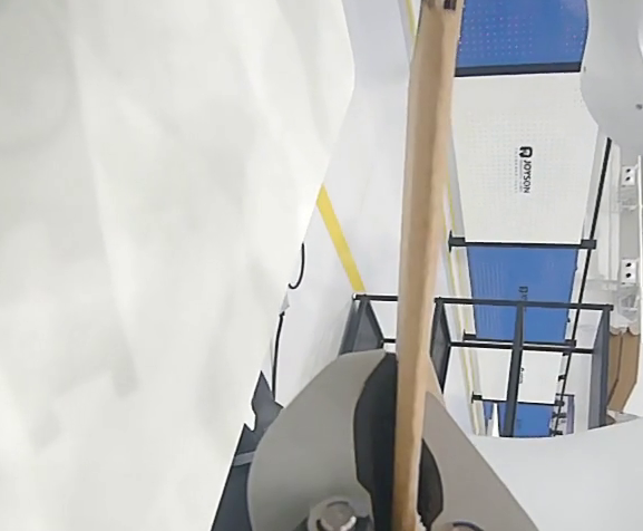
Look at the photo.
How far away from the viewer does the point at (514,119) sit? 3.51 m
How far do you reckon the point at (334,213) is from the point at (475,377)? 2.43 m
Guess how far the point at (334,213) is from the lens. 2.27 m
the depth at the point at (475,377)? 4.12 m
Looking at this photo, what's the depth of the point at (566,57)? 3.13 m
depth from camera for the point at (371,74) 2.70 m
